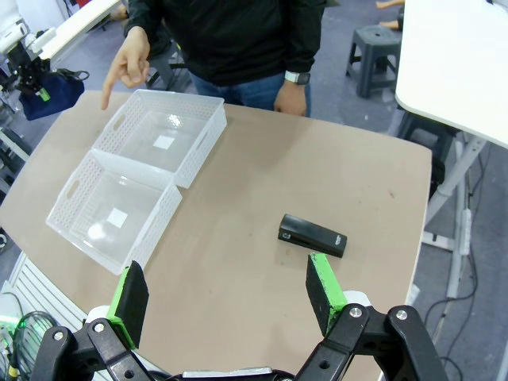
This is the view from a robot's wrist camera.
How far does the stapler extend at its longest? (Unit: centimeters) Use a full sentence.
Answer:
Based on the photo, the length of the stapler is estimated at 11.3 cm.
